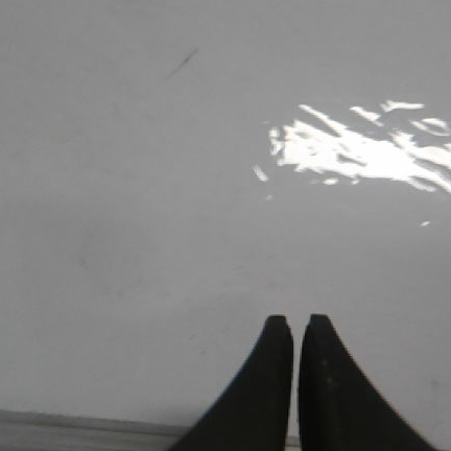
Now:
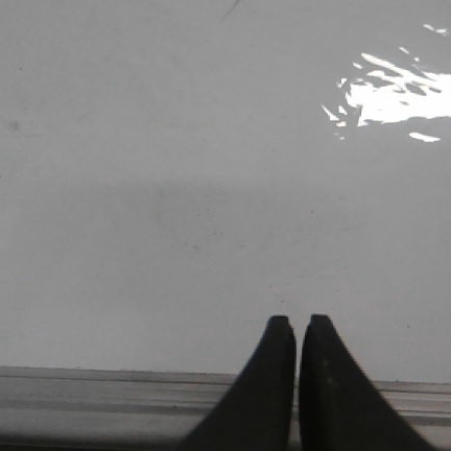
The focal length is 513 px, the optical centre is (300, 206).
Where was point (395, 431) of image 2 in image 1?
on the gripper
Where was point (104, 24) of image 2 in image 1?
[50, 67]
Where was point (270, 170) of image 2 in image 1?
[201, 222]
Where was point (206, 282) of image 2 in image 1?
[127, 327]
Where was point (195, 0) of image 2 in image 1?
[144, 55]
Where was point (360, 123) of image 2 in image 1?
[289, 186]
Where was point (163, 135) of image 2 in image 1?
[98, 179]
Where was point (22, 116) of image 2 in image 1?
out of view
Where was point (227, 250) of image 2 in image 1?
[151, 296]
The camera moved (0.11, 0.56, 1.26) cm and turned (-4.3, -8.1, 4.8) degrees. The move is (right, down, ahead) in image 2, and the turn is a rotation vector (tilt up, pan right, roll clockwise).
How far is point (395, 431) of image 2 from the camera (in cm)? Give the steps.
Match in image 1: it moves with the camera, so can't triangulate
Estimated depth ≈ 7.2 cm
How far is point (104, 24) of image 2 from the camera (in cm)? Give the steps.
Match in image 1: (50, 67)
Lens distortion: small
Corrected for the turn = (50, 67) rotated by (4.3, 8.1, -4.8) degrees = (119, 52)
Disparity in y = 52 − 24 = 28 px
Pixels from centre = 52 − 206 = -154 px
Depth = (focal length × move down − pixels from centre × move ahead) / disparity = (513 × 0.56 − (-154) × 1.26) / 28 = (287.28 − (-194.04)) / 28 = 481.32 / 28 = 17.2 cm
